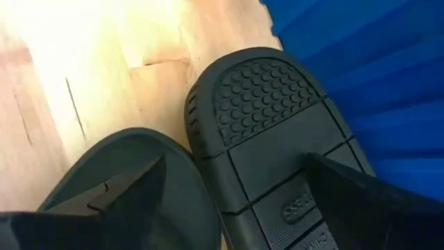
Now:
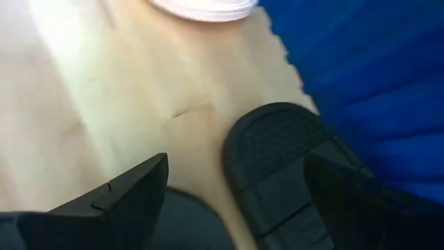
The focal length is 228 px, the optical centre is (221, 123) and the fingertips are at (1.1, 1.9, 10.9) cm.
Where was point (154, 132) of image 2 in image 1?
[119, 79]
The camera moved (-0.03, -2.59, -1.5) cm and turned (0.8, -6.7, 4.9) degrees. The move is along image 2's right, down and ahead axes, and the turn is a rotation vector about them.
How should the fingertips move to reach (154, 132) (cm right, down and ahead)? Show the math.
Same point in image 1: (119, 79)
Lens distortion: small
Without the rotation = (119, 79) rotated by (-0.8, 6.7, -4.9) degrees = (147, 92)
Disparity in y = 92 - 132 = -40 px
Pixels from centre = 92 - 123 = -31 px
Depth = (focal length · move down - pixels from centre · move ahead) / disparity = (228 · (-2.59) - (-31) · (-1.5)) / (-40) = (-590.52 - 46.5) / (-40) = -637.02 / (-40) = 15.9 cm
Right of the camera = (x - centre x) · depth / focal length = (154 - 221) · 15.9 / 228 = -4.7 cm
Down from the camera = (y - centre y) · depth / focal length = (132 - 123) · 15.9 / 228 = 0.6 cm
From the fingertips = (right, down, depth) - fingertips = (-4.7, 0.6, 15.9) - (1.1, 1.9, 10.9) = (-5.8, -1.3, 5.0) cm
Would the fingertips close on that exact spot? no
